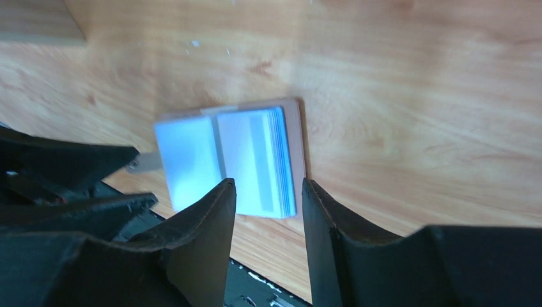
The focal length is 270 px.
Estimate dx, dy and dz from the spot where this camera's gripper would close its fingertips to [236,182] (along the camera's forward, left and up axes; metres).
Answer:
(0.106, 0.023, -0.010)

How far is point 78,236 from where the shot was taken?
35 millimetres

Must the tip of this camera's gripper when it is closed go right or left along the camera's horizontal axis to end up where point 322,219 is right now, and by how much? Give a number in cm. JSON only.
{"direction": "right", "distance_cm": 2.3}

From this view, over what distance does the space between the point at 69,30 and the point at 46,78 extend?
12.4cm

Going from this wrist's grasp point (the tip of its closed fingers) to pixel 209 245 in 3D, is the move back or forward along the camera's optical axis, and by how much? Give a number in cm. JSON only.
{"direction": "back", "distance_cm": 6.2}

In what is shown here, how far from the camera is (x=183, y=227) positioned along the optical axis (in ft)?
0.269

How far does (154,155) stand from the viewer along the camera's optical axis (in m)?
0.304

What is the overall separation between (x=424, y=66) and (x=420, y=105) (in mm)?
25

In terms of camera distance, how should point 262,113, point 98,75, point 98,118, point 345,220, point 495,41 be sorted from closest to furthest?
point 345,220 < point 495,41 < point 262,113 < point 98,75 < point 98,118

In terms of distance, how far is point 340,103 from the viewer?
203 millimetres

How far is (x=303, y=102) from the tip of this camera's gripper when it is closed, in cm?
9.5

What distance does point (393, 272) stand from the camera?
45 mm

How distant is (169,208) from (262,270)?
136 millimetres

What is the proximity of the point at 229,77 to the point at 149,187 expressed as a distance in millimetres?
188

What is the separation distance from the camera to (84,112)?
1.222 ft

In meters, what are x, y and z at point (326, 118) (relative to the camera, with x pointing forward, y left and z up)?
(0.211, -0.045, 0.026)

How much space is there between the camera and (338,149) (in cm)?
21.2

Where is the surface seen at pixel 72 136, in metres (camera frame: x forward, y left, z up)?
(0.404, 0.291, 0.023)

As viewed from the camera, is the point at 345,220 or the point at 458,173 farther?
the point at 458,173

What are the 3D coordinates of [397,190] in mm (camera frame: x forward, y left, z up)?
(198, -94, -28)

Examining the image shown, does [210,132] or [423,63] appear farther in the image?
[210,132]

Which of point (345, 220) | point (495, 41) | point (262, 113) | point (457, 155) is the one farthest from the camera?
point (262, 113)

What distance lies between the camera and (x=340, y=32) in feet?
0.629

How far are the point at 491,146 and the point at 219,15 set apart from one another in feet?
0.732

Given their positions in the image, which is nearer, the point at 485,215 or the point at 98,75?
the point at 485,215

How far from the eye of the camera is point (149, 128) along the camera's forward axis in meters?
0.315
